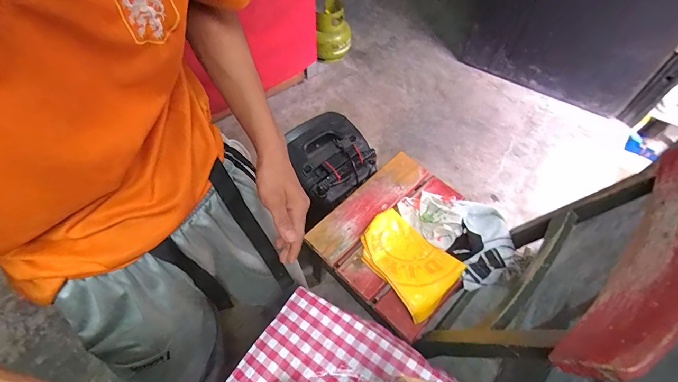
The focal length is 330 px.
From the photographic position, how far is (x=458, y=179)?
1.421 m

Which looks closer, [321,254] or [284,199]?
[284,199]

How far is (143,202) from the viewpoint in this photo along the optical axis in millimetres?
364

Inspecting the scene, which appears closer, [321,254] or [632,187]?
[632,187]

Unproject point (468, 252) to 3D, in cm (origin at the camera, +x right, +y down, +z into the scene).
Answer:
(31.3, 14.8, 80.1)

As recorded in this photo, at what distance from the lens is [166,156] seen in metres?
0.369

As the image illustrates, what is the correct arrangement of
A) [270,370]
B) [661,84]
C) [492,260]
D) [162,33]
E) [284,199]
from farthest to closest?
[661,84], [492,260], [270,370], [284,199], [162,33]

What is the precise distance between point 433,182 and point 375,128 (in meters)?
0.741

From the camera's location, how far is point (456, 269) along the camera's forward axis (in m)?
0.768

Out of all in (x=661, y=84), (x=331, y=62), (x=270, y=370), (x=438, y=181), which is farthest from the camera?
(x=331, y=62)

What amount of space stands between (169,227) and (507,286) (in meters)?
1.198

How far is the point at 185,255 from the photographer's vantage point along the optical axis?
43.6cm

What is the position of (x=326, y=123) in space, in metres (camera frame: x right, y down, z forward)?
(-0.039, -0.211, 1.034)

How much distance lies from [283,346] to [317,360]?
0.054 m

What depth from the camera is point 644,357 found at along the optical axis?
31.0cm

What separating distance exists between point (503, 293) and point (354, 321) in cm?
91.5

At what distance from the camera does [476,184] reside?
140.5 cm

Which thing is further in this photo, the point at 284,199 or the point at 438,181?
the point at 438,181

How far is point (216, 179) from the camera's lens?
0.424 metres

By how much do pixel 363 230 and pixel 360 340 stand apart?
1.229 ft

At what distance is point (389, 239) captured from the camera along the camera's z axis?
0.852 metres

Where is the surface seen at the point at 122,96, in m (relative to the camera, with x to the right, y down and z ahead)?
(-0.185, -0.081, 0.285)

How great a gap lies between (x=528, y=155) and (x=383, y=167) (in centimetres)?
88.0
